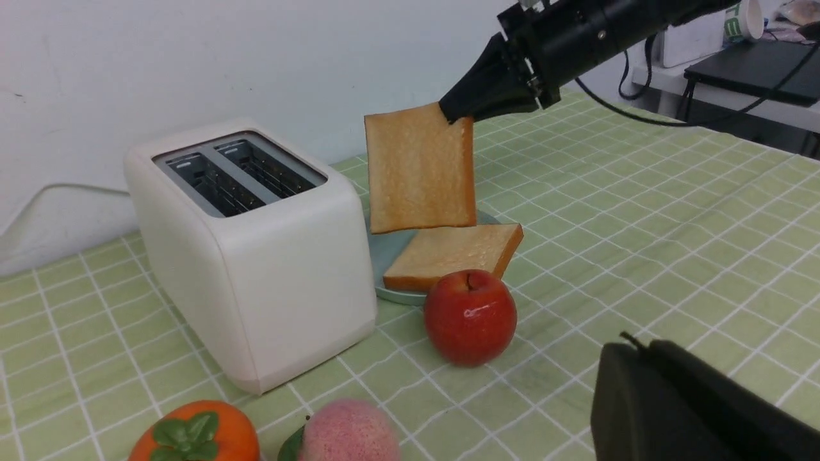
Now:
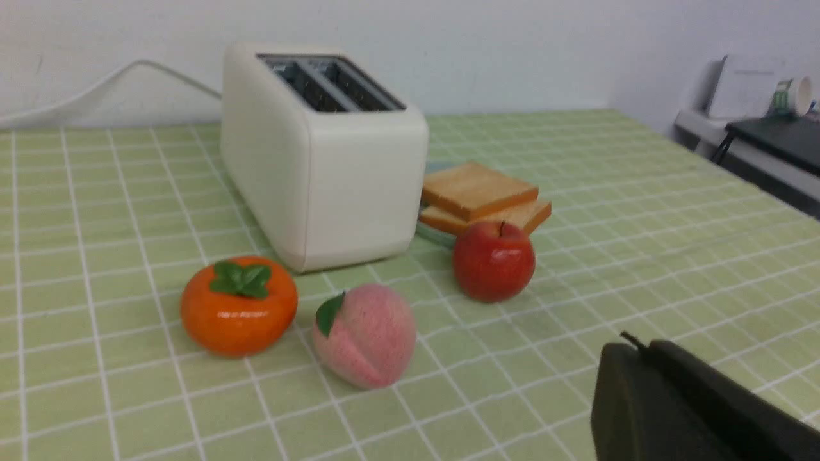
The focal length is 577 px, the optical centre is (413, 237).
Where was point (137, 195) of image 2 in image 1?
[72, 343]
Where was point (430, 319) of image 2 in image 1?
[418, 406]
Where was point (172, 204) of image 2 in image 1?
[111, 343]
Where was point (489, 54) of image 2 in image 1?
[419, 74]
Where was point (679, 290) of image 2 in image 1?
[679, 284]
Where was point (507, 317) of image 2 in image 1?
[502, 377]
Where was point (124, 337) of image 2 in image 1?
out of view
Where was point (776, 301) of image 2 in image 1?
[784, 267]
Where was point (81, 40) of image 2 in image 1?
out of view
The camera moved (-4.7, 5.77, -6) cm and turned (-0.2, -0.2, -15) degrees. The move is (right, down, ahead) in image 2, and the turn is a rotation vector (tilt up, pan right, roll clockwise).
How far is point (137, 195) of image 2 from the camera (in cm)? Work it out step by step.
In image 1: (72, 343)
Lens distortion: small
Without the rotation = (72, 343) rotated by (0.2, 0.2, 15) degrees = (59, 249)
Shift in x = 59 - 137 = -78 px
Pixels from centre = 59 - 413 = -354 px
Depth = (focal length × move right - pixels from centre × move ahead) / shift = (577 × (-4.7) - (-354) × (-6)) / (-78) = (-2711.9 - 2124) / (-78) = -4835.9 / (-78) = 62.0 cm
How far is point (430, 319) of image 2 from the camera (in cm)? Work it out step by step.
In image 1: (418, 406)
Lens distortion: small
Without the rotation = (418, 406) rotated by (0.2, 0.2, 15) degrees = (376, 400)
Shift in y = 400 - 319 = 81 px
Pixels from centre = 400 - 237 = 163 px
Depth = (focal length × move down - pixels from centre × move ahead) / shift = (577 × 5.77 - 163 × (-6)) / 81 = (3329.29 - (-978)) / 81 = 4307.29 / 81 = 53.2 cm
